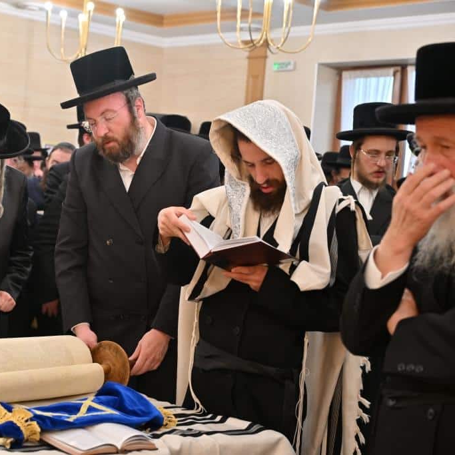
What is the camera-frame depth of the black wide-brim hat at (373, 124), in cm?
430.0
